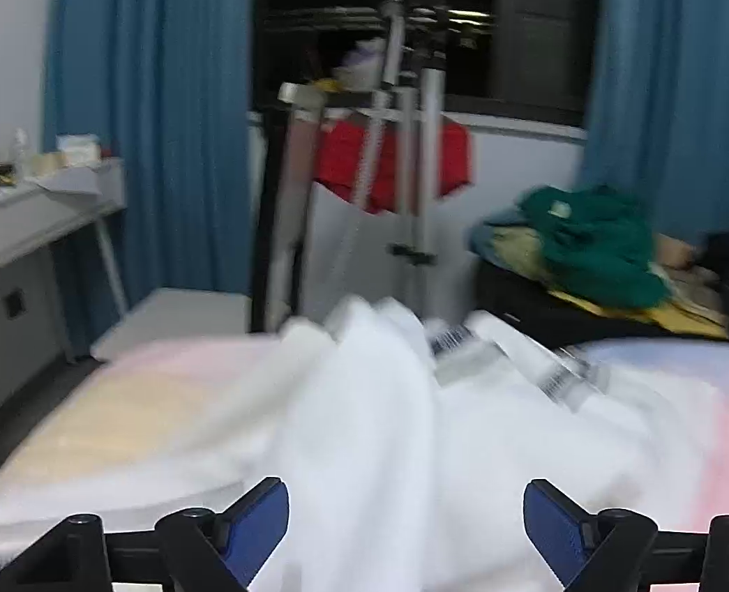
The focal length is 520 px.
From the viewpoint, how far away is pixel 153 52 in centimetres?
158.5

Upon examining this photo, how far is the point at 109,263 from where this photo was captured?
169.7cm

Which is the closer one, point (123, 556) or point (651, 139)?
point (123, 556)

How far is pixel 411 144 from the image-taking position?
1242mm

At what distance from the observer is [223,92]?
5.337 ft

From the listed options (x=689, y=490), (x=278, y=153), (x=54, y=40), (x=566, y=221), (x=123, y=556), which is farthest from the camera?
(x=54, y=40)

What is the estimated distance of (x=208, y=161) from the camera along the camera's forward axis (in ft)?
5.594

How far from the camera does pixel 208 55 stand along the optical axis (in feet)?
5.203

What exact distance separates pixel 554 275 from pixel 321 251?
0.789 metres

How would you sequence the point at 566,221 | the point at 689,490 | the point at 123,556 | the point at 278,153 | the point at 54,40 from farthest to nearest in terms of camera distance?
the point at 54,40 > the point at 566,221 > the point at 278,153 > the point at 689,490 > the point at 123,556

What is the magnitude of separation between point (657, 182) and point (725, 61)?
527mm

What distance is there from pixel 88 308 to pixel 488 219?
5.061ft

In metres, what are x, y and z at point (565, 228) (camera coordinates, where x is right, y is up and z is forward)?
(0.515, 0.185, 1.285)

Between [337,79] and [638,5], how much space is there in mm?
1278

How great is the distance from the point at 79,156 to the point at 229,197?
1.851 ft

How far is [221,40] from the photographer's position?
156.5 cm

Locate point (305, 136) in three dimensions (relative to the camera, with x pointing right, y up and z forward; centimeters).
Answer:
(-12.8, 34.3, 108.5)

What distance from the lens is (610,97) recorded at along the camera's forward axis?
1428mm

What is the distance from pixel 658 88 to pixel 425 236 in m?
1.006

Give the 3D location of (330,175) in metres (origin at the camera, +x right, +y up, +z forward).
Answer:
(-0.090, 0.310, 1.323)

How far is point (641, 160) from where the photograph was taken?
1527 mm

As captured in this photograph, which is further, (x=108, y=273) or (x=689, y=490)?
(x=108, y=273)
